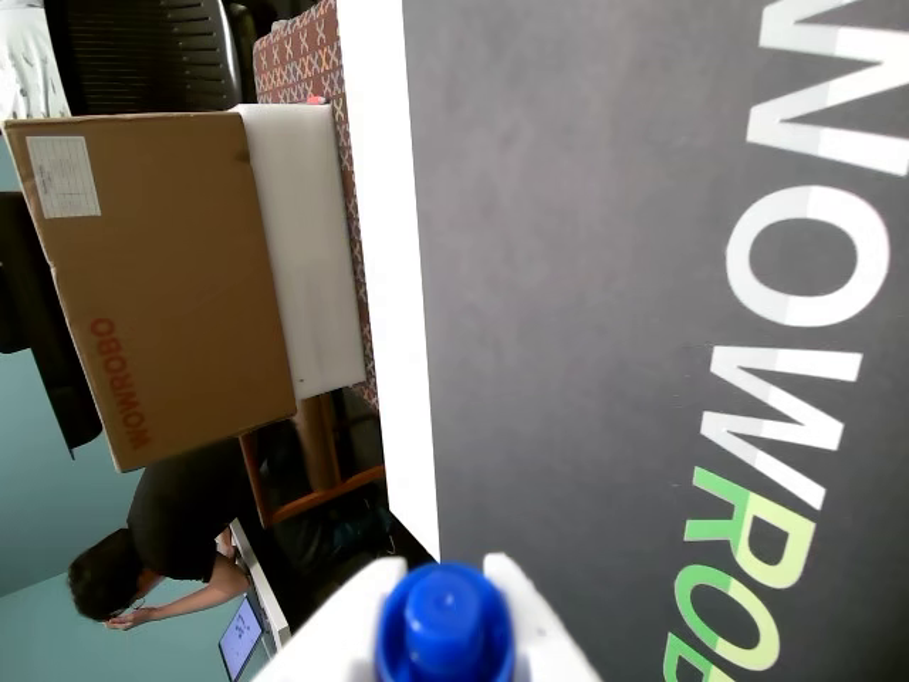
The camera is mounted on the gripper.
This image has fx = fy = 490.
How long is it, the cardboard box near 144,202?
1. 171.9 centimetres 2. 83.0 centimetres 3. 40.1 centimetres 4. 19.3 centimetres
3

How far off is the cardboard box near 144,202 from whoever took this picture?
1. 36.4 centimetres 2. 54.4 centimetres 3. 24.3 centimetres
2

